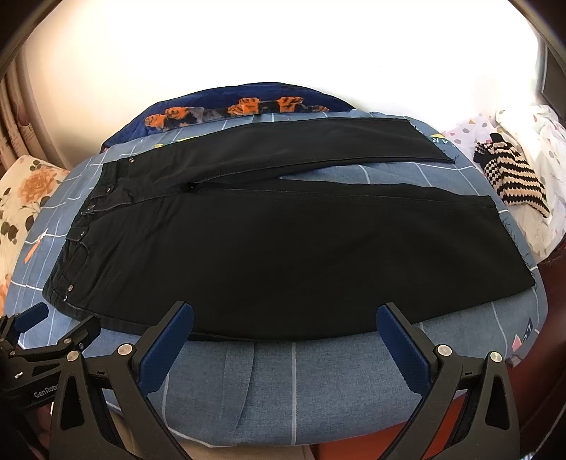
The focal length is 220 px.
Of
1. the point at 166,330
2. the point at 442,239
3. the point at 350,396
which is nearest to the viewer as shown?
the point at 166,330

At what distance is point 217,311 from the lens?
0.187 m

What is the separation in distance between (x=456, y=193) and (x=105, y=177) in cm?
67.0

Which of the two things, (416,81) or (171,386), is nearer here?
(171,386)

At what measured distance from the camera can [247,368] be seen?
6.19 inches

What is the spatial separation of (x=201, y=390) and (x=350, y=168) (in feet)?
1.091

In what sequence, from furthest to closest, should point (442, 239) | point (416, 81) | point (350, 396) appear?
point (416, 81) → point (442, 239) → point (350, 396)

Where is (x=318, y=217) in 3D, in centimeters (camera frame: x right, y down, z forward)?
(4.0, -2.6, 25.0)

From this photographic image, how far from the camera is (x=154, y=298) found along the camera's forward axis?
0.194m

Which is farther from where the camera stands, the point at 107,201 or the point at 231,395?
the point at 107,201

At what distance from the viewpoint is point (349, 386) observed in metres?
0.143

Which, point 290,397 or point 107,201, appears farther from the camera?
point 107,201

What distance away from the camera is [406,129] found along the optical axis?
1.373 feet

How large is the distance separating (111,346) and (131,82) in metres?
0.792

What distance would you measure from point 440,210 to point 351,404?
0.888ft

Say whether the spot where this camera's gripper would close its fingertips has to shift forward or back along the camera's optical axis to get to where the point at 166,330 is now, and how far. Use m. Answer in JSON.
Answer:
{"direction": "back", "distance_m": 0.051}

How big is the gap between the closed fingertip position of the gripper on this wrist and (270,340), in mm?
66

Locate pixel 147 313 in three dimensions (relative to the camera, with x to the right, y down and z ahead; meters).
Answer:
(-0.140, 0.075, 0.183)

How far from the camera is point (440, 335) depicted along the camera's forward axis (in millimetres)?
157

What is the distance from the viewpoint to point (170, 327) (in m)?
0.081

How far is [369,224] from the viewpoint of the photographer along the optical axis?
0.788 feet

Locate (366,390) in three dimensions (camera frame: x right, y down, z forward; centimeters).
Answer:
(6.8, 12.3, 13.8)

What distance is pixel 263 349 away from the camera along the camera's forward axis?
16.8 centimetres

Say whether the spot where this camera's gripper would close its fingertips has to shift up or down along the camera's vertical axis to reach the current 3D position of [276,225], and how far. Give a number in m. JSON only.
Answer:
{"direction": "up", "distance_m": 0.052}

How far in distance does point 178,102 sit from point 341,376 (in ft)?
2.082

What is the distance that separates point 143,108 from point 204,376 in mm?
824

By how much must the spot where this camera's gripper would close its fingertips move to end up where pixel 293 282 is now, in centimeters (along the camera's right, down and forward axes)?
(0.8, 0.4, 7.3)
